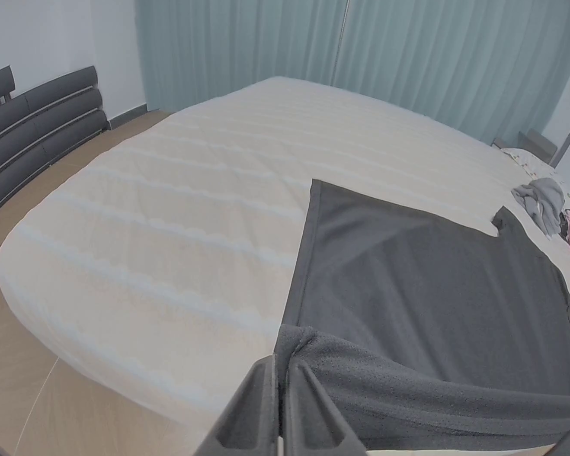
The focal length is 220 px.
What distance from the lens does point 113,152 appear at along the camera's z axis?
367mm

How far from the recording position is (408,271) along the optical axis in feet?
0.816

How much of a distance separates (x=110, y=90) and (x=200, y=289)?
217.7 centimetres

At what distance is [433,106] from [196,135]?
5.392 ft

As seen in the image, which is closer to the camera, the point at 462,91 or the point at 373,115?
the point at 373,115

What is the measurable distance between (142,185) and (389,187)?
416 mm

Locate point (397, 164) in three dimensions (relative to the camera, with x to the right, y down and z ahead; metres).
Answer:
(0.256, -0.148, 0.476)

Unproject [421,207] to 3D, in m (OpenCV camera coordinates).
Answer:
(0.243, -0.041, 0.366)

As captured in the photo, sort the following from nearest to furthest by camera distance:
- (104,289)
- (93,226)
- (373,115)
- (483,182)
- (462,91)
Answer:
1. (104,289)
2. (93,226)
3. (483,182)
4. (373,115)
5. (462,91)

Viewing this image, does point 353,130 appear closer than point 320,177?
No

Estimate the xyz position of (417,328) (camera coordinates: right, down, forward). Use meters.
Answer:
(0.135, 0.099, 0.195)

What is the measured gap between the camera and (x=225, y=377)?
154mm

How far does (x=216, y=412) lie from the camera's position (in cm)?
13.9

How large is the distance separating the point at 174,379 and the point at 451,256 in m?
0.370

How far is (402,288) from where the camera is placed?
0.229 meters

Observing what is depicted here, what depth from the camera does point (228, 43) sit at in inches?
54.11

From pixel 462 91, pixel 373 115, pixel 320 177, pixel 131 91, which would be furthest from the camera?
pixel 131 91

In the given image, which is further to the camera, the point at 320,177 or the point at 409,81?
the point at 409,81

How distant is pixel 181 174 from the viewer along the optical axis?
340mm

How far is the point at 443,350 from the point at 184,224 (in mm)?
321

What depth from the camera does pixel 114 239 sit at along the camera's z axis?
22.8 centimetres

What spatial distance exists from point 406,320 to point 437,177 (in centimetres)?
43.0

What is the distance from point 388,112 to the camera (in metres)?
0.905
